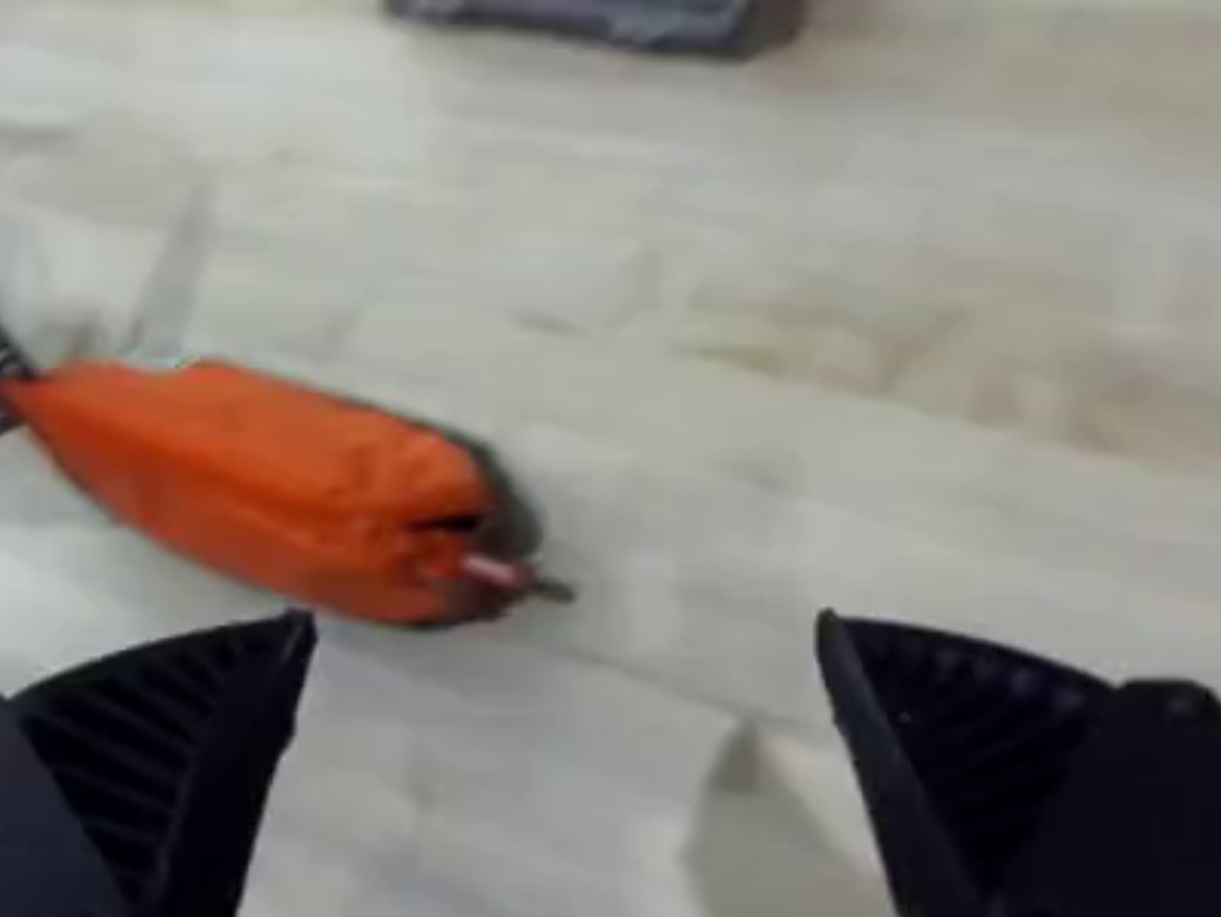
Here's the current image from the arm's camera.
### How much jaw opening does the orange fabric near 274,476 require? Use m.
roughly 0.080 m

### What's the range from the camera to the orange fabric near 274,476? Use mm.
roughly 414 mm

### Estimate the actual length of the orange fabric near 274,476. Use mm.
roughly 199 mm

